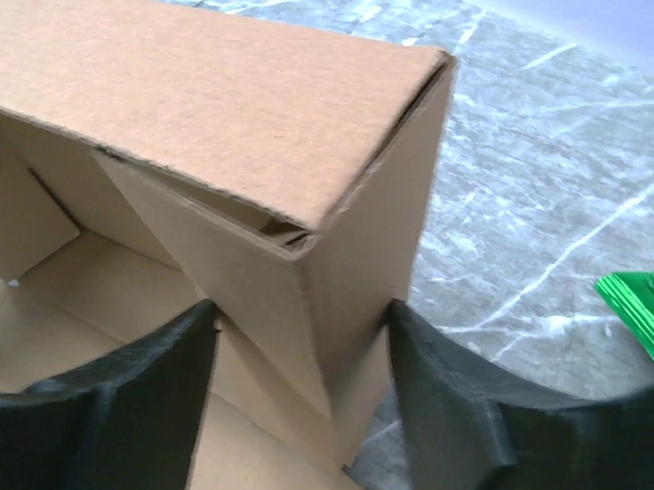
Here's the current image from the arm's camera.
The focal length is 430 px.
[request] whats the distance to the green packet from the gripper fingers
[metres] Answer in JSON.
[reply] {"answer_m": 0.189}
[request] what sideways move puts the gripper in line with the box located at x=181, y=156, in metres? Answer in JSON. Count right as positive.
[reply] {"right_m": -0.022}
